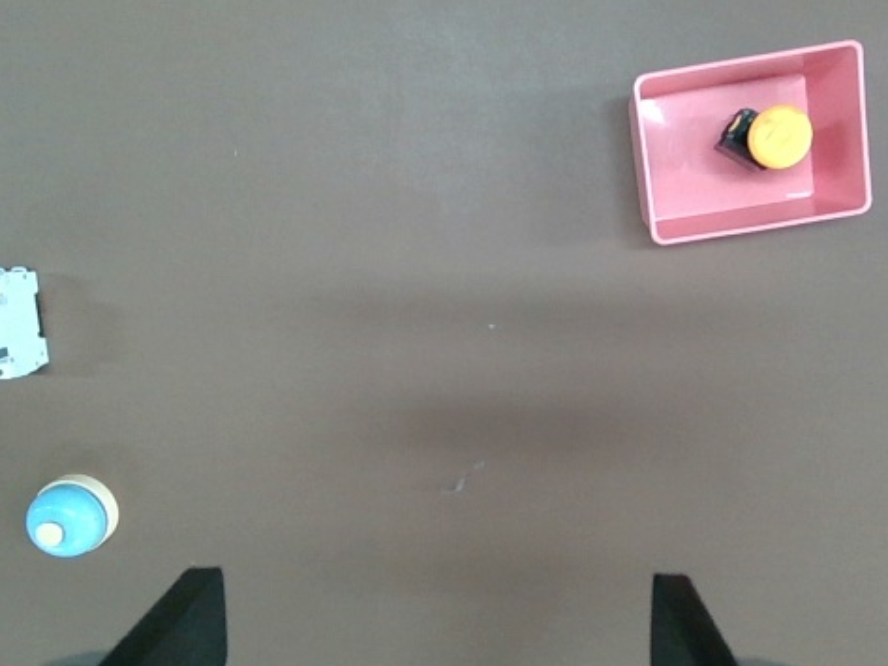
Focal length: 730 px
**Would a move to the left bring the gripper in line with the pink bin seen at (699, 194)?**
no

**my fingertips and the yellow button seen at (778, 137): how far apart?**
approx. 39 cm

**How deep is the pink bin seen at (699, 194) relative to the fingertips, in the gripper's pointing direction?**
approx. 39 cm

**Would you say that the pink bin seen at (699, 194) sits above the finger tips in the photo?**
yes

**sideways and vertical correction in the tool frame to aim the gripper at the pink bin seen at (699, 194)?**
17 cm to the right; 11 cm up

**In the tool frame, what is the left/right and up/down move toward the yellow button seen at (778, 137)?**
19 cm to the right; 14 cm up

